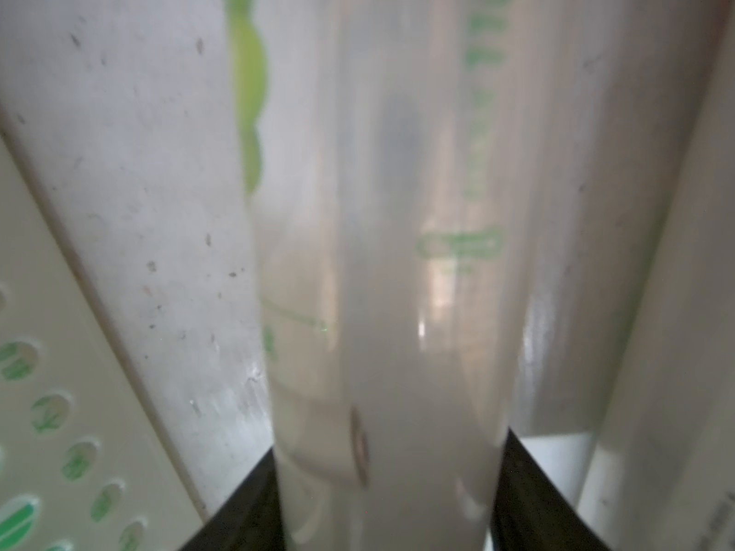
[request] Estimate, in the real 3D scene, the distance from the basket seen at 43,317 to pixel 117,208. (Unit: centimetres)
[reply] 2.9 cm.
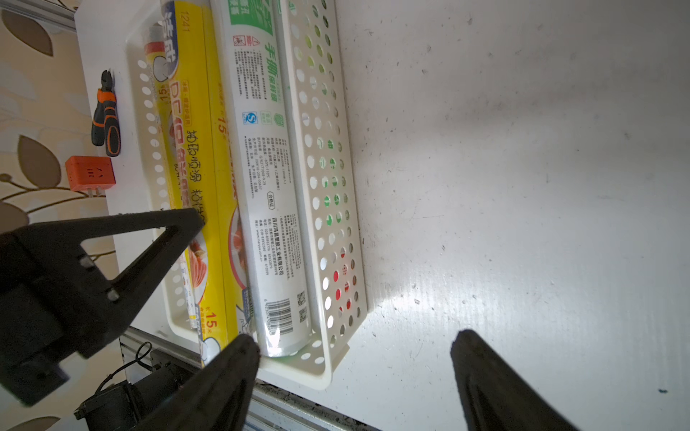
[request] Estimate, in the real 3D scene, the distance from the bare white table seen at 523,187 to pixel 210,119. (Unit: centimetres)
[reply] 23.9 cm.
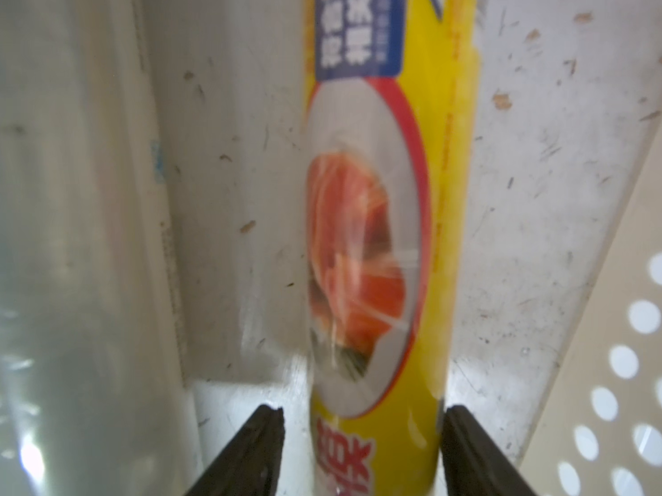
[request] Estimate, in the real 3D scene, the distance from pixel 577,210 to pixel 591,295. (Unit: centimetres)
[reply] 2.9 cm.
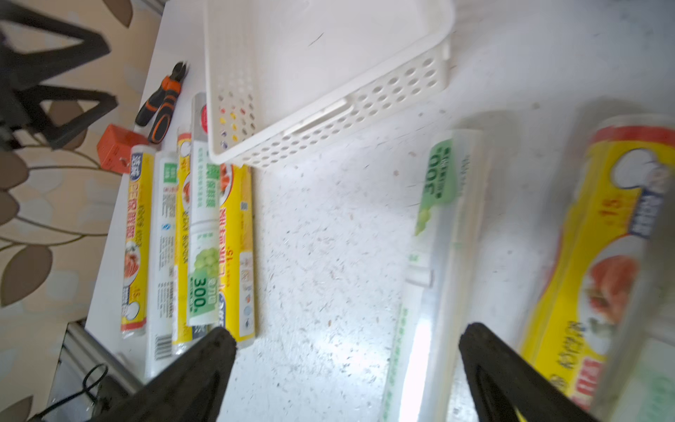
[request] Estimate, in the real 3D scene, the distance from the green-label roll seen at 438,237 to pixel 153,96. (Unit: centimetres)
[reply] 58.9 cm.
